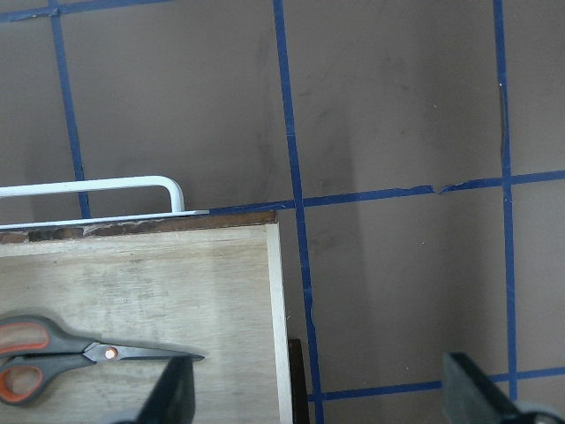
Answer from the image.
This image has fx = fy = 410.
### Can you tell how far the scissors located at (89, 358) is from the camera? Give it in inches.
Roughly 13.8 inches from the viewpoint.

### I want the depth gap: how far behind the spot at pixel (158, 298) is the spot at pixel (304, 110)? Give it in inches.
Around 3.9 inches deeper.

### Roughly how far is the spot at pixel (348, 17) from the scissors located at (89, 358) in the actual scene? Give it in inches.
Roughly 16.7 inches.

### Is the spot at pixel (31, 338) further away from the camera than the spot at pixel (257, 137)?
No.

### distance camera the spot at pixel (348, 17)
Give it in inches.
Roughly 17.5 inches from the viewpoint.

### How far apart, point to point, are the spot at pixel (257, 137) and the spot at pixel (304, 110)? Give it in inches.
It's about 2.4 inches.

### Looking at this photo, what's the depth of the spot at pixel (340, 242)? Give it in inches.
Depth: 18.8 inches.

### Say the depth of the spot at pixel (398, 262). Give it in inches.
Roughly 18.9 inches from the viewpoint.

